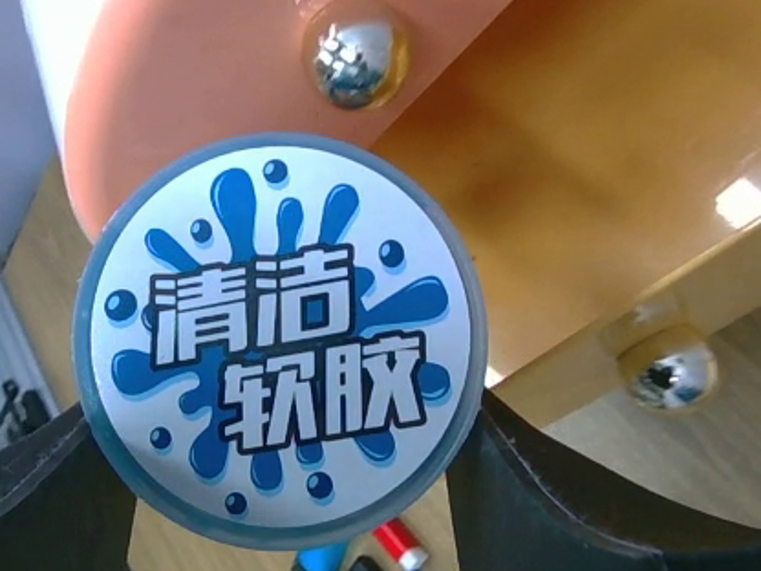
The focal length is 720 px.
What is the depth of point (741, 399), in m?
0.283
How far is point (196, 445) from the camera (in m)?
0.104
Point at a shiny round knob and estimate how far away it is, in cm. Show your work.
Pixel: (357, 41)
Opposite edges: (302, 53), (408, 53)
Apparent span = 408 − 302 = 106 px
Physical span ≈ 2.2 cm
Depth = focal length × physical span ÷ apparent span = 720 × 2.2 ÷ 106 = 14.9 cm
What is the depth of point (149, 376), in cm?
10.4
